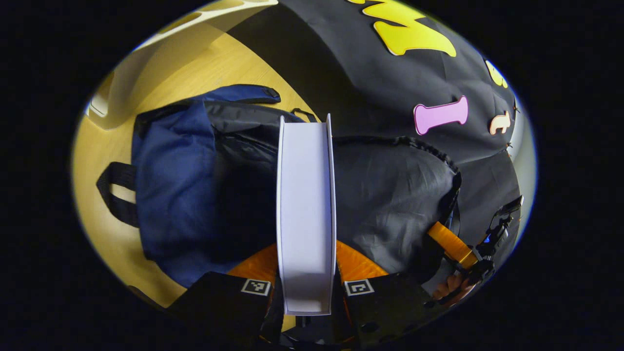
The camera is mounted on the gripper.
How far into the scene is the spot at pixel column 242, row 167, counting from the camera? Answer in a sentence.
The spot at pixel column 242, row 167 appears at a camera distance of 0.180 m.
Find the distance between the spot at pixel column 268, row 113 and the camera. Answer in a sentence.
Along the camera's viewing axis, the spot at pixel column 268, row 113 is 0.187 m out.
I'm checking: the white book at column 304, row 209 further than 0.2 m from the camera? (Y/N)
N
